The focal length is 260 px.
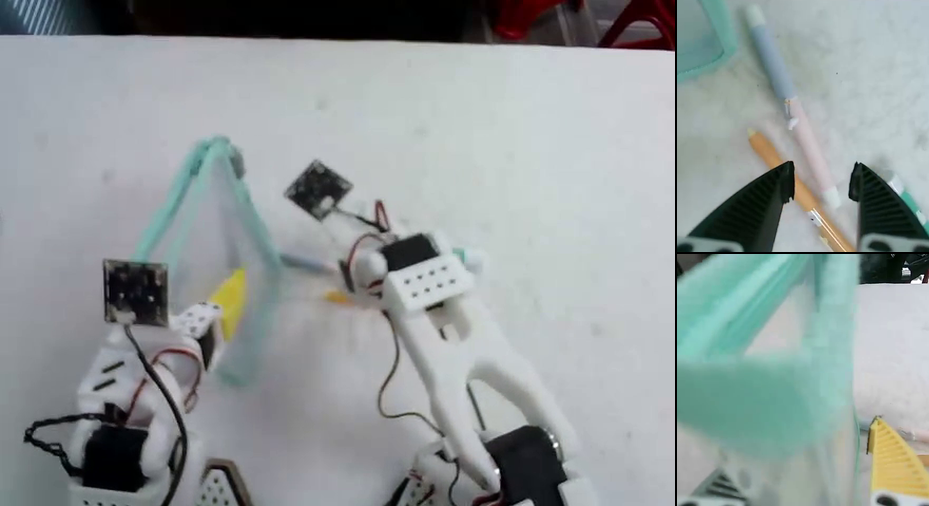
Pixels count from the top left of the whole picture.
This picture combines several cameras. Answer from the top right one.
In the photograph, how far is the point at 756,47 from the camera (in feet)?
0.552

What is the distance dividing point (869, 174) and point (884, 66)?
93mm

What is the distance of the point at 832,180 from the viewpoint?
0.179 metres

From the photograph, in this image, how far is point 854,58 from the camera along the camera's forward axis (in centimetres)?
17.8

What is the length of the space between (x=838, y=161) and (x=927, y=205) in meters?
0.078

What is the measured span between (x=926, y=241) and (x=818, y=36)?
5.46 inches

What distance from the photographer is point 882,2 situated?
0.588ft

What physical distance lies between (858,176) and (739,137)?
8.6cm

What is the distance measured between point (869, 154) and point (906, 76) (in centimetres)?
6.2

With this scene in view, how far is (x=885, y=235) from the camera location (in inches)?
3.16

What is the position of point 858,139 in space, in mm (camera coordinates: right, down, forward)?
(40, 10, 182)

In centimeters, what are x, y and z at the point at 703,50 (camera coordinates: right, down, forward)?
(-6.2, -4.7, 16.4)

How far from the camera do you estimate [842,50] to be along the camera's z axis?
177mm

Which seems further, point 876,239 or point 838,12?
point 838,12

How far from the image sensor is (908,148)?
18.7 cm

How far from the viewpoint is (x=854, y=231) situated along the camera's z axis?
0.185 metres

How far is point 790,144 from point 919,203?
0.352 ft

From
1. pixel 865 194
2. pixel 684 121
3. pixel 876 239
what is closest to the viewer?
pixel 876 239

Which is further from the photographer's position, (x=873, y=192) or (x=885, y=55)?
(x=885, y=55)

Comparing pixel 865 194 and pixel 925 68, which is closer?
pixel 865 194

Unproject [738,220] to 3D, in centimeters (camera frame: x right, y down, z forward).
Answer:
(-2.2, 3.2, 8.7)

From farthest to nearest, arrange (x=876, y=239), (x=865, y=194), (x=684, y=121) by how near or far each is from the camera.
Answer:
(x=684, y=121) → (x=865, y=194) → (x=876, y=239)

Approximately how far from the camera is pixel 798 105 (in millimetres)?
172
